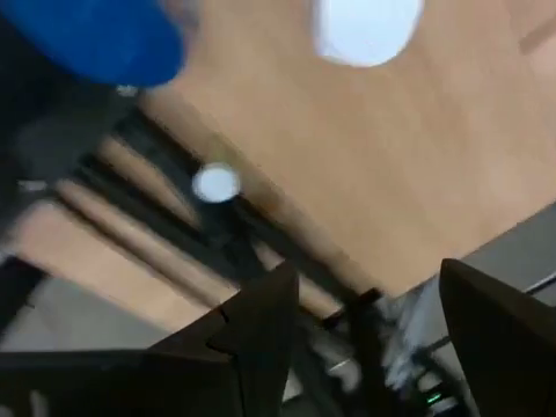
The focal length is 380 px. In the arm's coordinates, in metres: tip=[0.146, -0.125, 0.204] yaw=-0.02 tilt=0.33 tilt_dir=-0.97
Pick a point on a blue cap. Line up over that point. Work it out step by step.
Blue cap: at (111, 39)
Going straight down, the gripper lands at: (299, 93)
Offset right in the picture ≈ -0.078 m
Offset up in the picture ≈ 0.051 m
Picture right, in the arm's axes = (cos(yaw), sin(yaw)) = (cos(-0.02), sin(-0.02)) = (1.000, -0.020)
Picture up, in the arm's axes = (-sin(yaw), cos(yaw)) = (0.020, 1.000)
Move = offset right × picture right + offset up × picture up = -0.078 × (1.000, -0.020) + 0.051 × (0.020, 1.000) = (-0.077, 0.053) m
New position = tip + move = (0.146, -0.125) + (-0.077, 0.053) = (0.069, -0.072) m
Distance to move = √((-0.077)² + 0.053²) = 0.093 m
Lined up already (within 0.02 m)? 0.093 ≥ 0.02, so no
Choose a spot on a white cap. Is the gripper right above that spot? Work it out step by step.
White cap: at (217, 183)
Going straight down, the gripper lands at: (299, 93)
Offset right in the picture ≈ -0.061 m
Offset up in the picture ≈ -0.051 m
Picture right, in the arm's axes = (cos(yaw), sin(yaw)) = (cos(-0.02), sin(-0.02)) = (1.000, -0.020)
Picture up, in the arm's axes = (-sin(yaw), cos(yaw)) = (0.020, 1.000)
Move = offset right × picture right + offset up × picture up = -0.061 × (1.000, -0.020) + (-0.051) × (0.020, 1.000) = (-0.062, -0.050) m
New position = tip + move = (0.146, -0.125) + (-0.062, -0.050) = (0.084, -0.175) m
Distance to move = √((-0.062)² + (-0.050)²) = 0.080 m
Lined up (within 0.02 m)? 0.080 ≥ 0.02, so no
